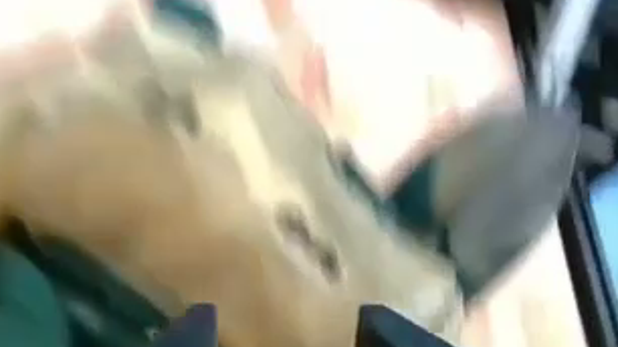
1. what depth is pixel <491, 69> at
A rough figure will do.
56 cm.
2. distance from camera to pixel <332, 57>? A rough figure will do.
49 cm.
3. how far away is pixel <21, 271> from the camera in this shot
A rough figure will do.
27 cm.
4. Can you measure pixel <491, 69> to pixel <564, 67>? A rough figure will do.
6 cm.
